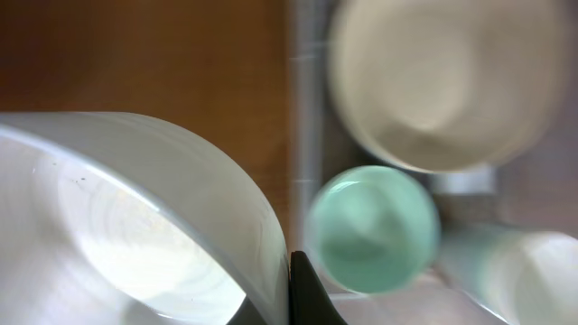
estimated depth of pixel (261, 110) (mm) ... 324
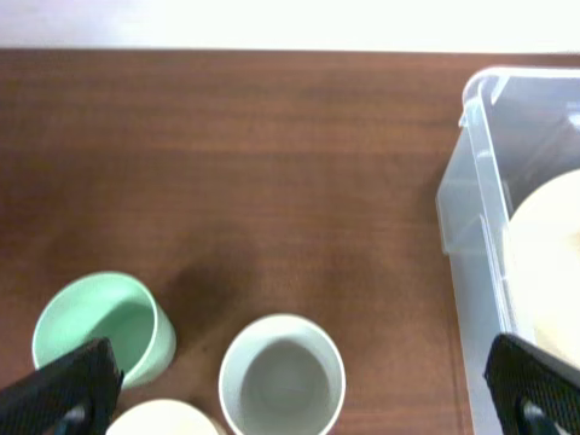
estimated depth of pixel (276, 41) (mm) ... 474
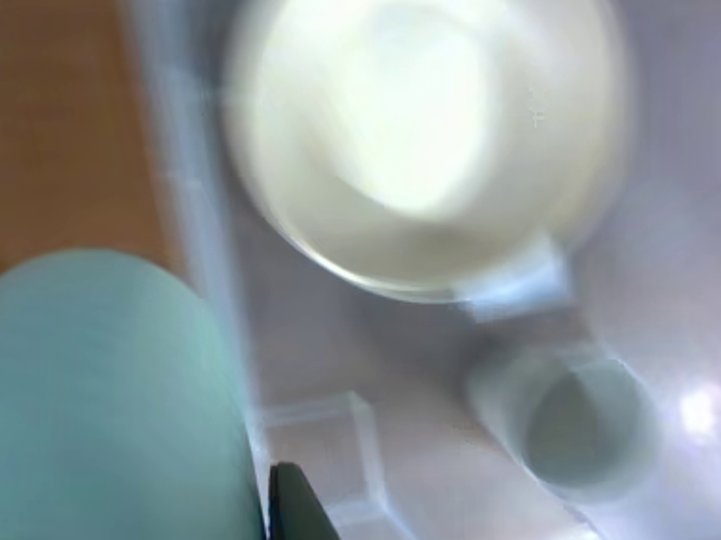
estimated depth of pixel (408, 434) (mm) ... 418
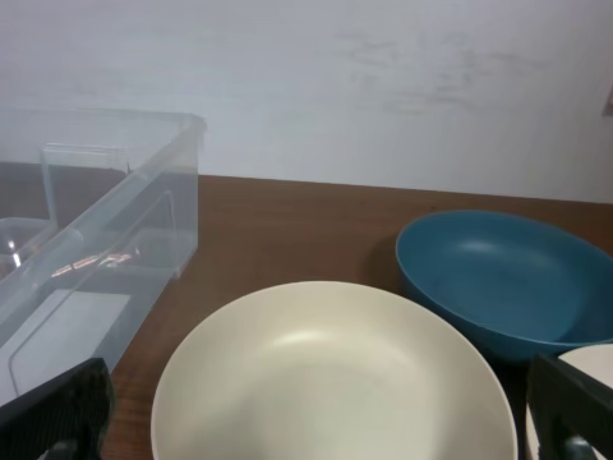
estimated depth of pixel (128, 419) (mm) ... 272
